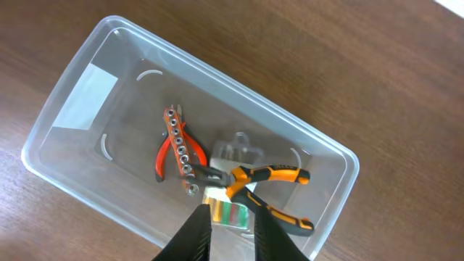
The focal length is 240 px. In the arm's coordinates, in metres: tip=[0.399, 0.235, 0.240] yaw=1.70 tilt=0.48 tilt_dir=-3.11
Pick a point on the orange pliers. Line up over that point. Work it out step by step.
Orange pliers: at (193, 143)
Where the gripper would land: (222, 162)
Offset right in the picture ≈ -0.041 m
Offset up in the picture ≈ 0.026 m
Picture right, in the arm's axes = (cos(yaw), sin(yaw)) = (cos(1.70), sin(1.70)) = (-0.129, 0.992)
Picture up, in the arm's axes = (-sin(yaw), cos(yaw)) = (-0.992, -0.129)
Move = offset right · picture right + offset up · picture up = -0.041 · (-0.129, 0.992) + 0.026 · (-0.992, -0.129) = (-0.021, -0.044) m
Target = tip + move = (0.399, 0.235) + (-0.021, -0.044) = (0.378, 0.191) m
Distance to move = √((-0.021)² + (-0.044)²) = 0.049 m
Lined up already (within 0.02 m)? 0.049 ≥ 0.02, so no
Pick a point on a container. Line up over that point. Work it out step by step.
Container: at (131, 75)
Where the gripper would land: (222, 162)
Offset right in the picture ≈ -0.133 m
Offset up in the picture ≈ 0.125 m
Picture right, in the arm's axes = (cos(yaw), sin(yaw)) = (cos(1.70), sin(1.70)) = (-0.129, 0.992)
Picture up, in the arm's axes = (-sin(yaw), cos(yaw)) = (-0.992, -0.129)
Move = offset right · picture right + offset up · picture up = -0.133 · (-0.129, 0.992) + 0.125 · (-0.992, -0.129) = (-0.107, -0.148) m
Target = tip + move = (0.399, 0.235) + (-0.107, -0.148) = (0.292, 0.087) m
Distance to move = √((-0.107)² + (-0.148)²) = 0.183 m
Lined up already (within 0.02 m)? 0.183 ≥ 0.02, so no
